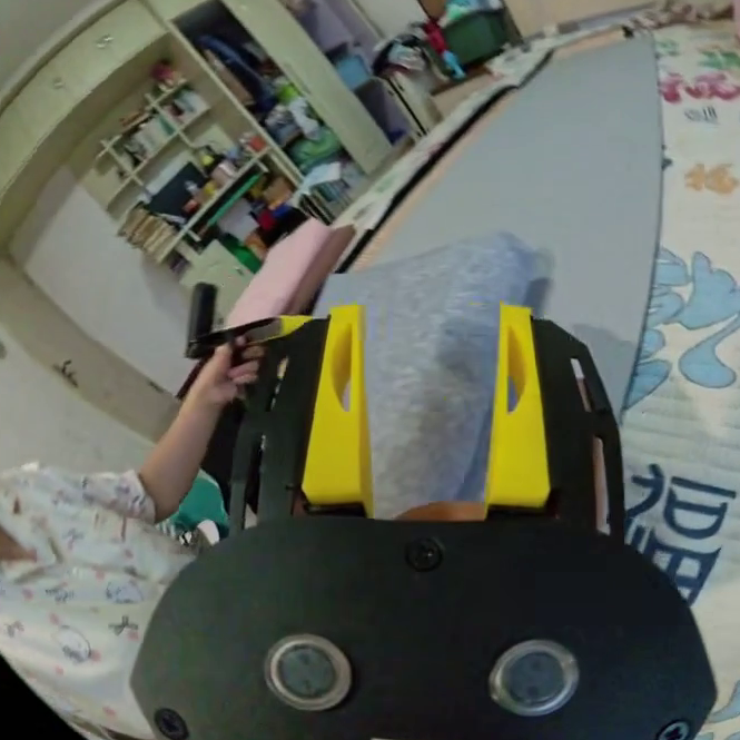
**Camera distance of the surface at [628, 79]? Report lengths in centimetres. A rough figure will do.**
32 centimetres.

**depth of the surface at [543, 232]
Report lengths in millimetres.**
276 millimetres.

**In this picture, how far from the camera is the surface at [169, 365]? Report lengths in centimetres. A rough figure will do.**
289 centimetres.

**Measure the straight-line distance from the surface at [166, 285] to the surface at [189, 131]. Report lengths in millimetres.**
1389 millimetres.

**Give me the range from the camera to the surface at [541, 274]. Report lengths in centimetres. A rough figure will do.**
25 centimetres.

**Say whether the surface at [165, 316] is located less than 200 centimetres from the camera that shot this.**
No.

